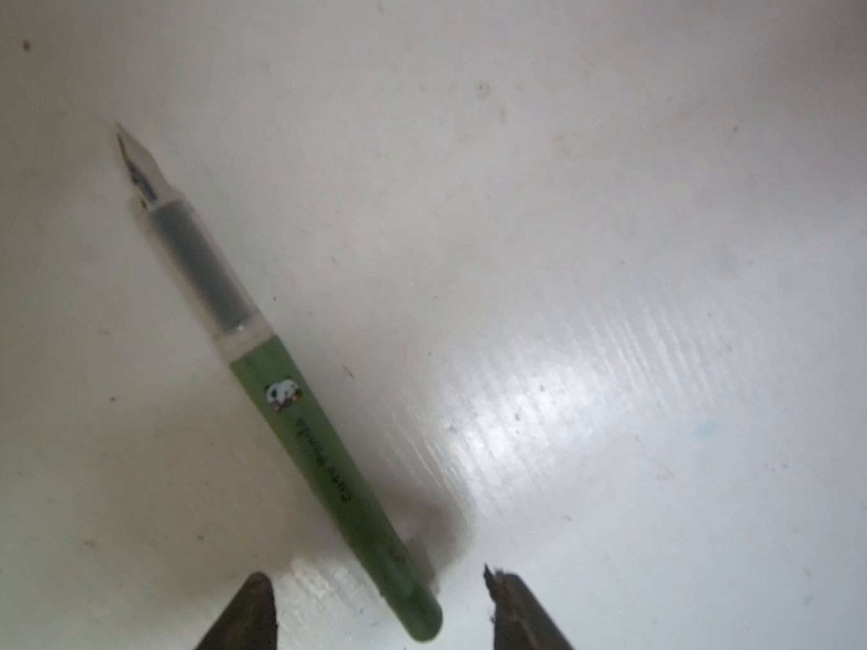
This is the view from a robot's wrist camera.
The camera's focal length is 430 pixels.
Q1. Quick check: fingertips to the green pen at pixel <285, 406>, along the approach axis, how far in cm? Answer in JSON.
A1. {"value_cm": 1.9}

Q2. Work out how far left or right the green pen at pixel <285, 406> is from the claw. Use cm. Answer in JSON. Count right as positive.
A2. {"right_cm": -2.2}

